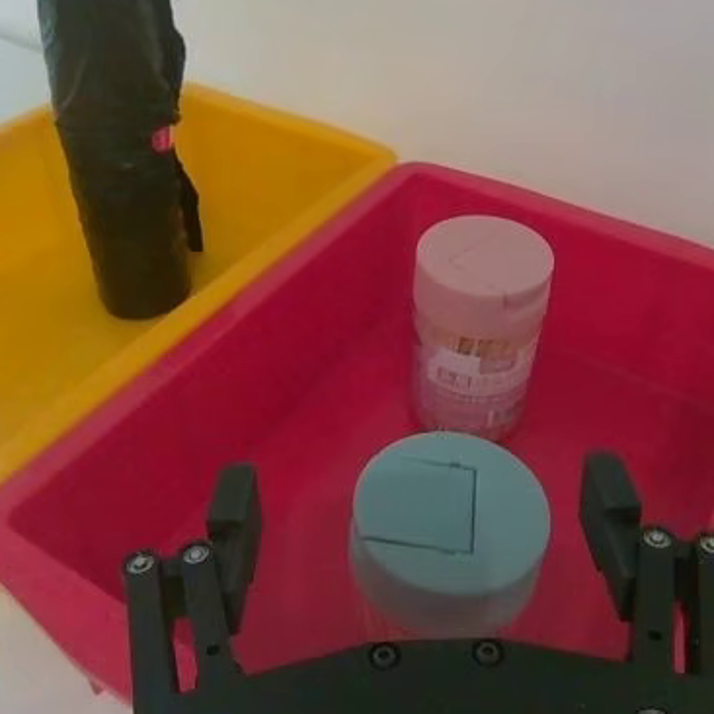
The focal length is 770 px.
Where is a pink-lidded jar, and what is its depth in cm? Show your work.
Location: (484, 266)
Opposite edges: (415, 316), (538, 335)
Size in the image = √((538 - 415)² + (335 - 316)²) = 124 px
Real size ≈ 4.5 cm
Distance = focal length · real size / size in the image = 770 · 4.5 / 124 = 27.9 cm
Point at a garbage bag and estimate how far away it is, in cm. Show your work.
Location: (116, 51)
Opposite edges: (59, 134), (178, 114)
Size in the image = √((178 - 59)² + (134 - 114)²) = 121 px
Real size ≈ 4.8 cm
Distance = focal length · real size / size in the image = 770 · 4.8 / 121 = 30.5 cm
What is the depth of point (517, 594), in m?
0.182
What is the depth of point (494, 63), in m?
0.415
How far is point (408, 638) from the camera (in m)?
0.189
